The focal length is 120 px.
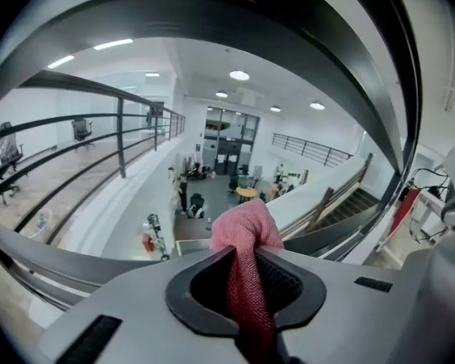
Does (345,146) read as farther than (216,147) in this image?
No

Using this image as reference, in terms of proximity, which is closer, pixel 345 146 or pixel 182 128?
pixel 345 146

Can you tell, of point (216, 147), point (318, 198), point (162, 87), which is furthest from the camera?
point (216, 147)

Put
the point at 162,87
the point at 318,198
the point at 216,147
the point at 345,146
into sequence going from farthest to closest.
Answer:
the point at 216,147
the point at 162,87
the point at 345,146
the point at 318,198

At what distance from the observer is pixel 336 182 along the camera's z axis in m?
2.56

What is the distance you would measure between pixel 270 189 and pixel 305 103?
500.3 centimetres

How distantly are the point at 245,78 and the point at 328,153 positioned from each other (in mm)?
4479

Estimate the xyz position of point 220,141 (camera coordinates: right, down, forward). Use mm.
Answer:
(-471, -2641, 7842)

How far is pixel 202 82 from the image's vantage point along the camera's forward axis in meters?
5.60

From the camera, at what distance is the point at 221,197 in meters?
6.24

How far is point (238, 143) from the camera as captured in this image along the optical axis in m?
8.23

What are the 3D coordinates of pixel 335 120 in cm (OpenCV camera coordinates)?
(462.2, -278.5, 385.7)

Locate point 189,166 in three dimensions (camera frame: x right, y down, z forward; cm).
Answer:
(-235.8, -94.5, 743.2)

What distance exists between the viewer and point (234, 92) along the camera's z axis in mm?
5352

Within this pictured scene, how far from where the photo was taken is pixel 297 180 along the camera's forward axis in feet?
32.11

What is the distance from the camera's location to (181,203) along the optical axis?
14.864 feet

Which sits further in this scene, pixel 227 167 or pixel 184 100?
pixel 227 167

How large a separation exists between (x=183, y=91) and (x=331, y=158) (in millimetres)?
7204

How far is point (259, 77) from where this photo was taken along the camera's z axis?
4447mm

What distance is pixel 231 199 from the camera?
243.57 inches

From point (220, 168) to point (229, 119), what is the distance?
330.0 centimetres

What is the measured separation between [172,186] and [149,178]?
9.886ft

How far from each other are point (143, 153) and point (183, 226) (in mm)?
2393
